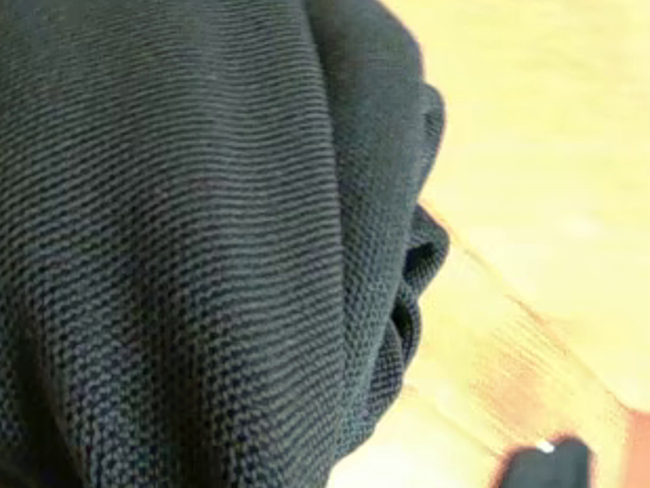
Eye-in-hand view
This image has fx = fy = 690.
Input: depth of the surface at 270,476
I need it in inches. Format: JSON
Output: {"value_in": 2.3}
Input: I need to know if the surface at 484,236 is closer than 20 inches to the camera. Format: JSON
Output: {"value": false}
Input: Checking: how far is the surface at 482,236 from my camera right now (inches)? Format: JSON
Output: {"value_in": 26.9}
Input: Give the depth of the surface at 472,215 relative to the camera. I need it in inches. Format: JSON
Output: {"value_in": 25.2}
